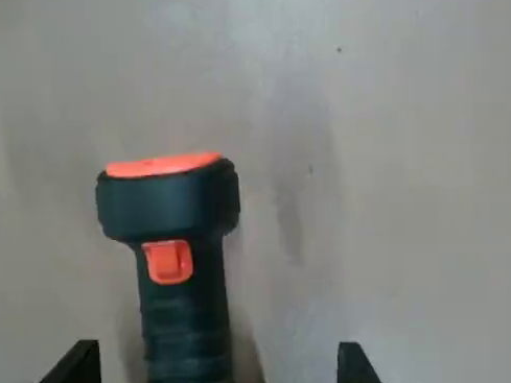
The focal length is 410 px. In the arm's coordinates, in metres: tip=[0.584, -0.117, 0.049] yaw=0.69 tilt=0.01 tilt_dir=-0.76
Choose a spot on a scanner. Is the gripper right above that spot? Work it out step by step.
Scanner: at (176, 263)
Going straight down, the gripper lands at: (221, 347)
Gap right in the picture ≈ -0.012 m
Gap up in the picture ≈ 0.039 m
Picture right, in the arm's axes = (cos(yaw), sin(yaw)) = (cos(0.69), sin(0.69)) = (0.771, 0.637)
Picture up, in the arm's axes = (-sin(yaw), cos(yaw)) = (-0.637, 0.771)
Move = gap right * picture right + gap up * picture up = -0.012 * (0.771, 0.637) + 0.039 * (-0.637, 0.771) = (-0.034, 0.022) m
New position = tip + move = (0.584, -0.117) + (-0.034, 0.022) = (0.550, -0.095) m
Distance to move = sqrt((-0.034)^2 + 0.022^2) = 0.040 m
Lined up (within 0.02 m)? 0.040 >= 0.02, so no
